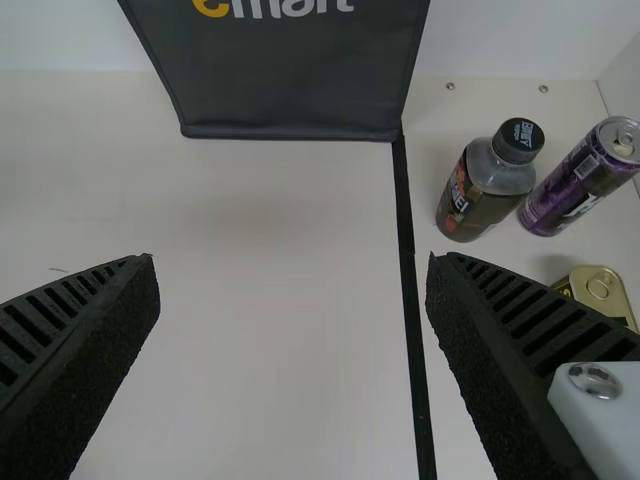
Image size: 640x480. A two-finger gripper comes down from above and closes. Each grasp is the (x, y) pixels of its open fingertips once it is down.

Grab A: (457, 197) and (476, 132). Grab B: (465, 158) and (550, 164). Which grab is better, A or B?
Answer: B

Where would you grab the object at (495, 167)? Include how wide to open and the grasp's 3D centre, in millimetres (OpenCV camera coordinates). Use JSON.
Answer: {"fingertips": [[465, 132], [551, 161]], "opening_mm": 84, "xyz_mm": [179, -89, 373]}

